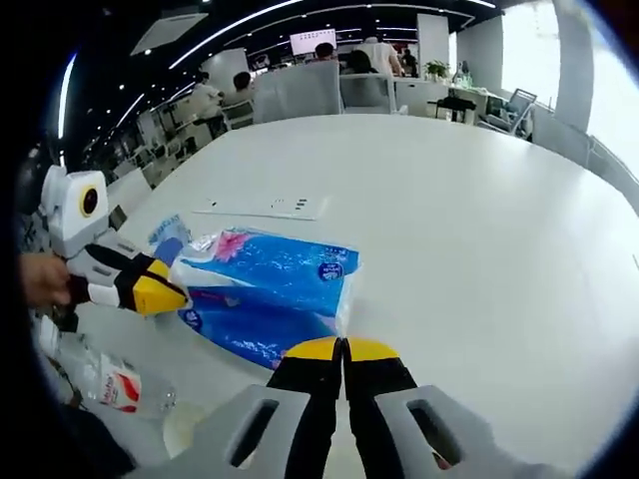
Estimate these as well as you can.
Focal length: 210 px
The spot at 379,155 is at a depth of 42.6 centimeters.
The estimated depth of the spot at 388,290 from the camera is 21.3 centimeters.
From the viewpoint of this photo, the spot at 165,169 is 276.6 centimeters away.
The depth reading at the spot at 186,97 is 291.8 centimeters.
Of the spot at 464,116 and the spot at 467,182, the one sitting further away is the spot at 464,116.
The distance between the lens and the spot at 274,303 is 14.6 centimeters.
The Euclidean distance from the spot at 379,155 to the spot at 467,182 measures 19.5 centimeters.
